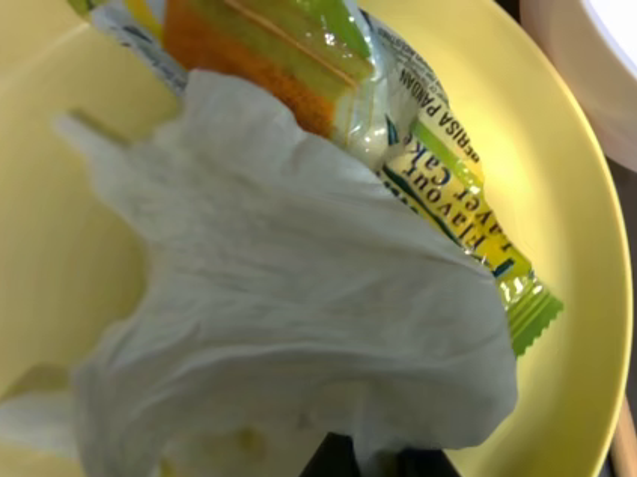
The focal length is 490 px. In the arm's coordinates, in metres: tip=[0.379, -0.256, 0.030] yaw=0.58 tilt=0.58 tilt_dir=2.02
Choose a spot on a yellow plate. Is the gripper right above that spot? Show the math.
Yellow plate: pixel (15, 258)
Where the gripper would land: (367, 444)
Gap right in the picture ≈ -0.085 m
Gap up in the picture ≈ 0.039 m
Picture right, in the arm's axes = (cos(yaw), sin(yaw)) = (cos(0.58), sin(0.58)) = (0.836, 0.548)
Picture up, in the arm's axes = (-sin(yaw), cos(yaw)) = (-0.548, 0.836)
Move = gap right * picture right + gap up * picture up = -0.085 * (0.836, 0.548) + 0.039 * (-0.548, 0.836) = (-0.092, -0.014) m
Goal = tip + move = (0.379, -0.256) + (-0.092, -0.014) = (0.287, -0.270) m
Length of the move = sqrt((-0.092)^2 + (-0.014)^2) = 0.093 m
Lined up (within 0.02 m)? 0.093 >= 0.02, so no
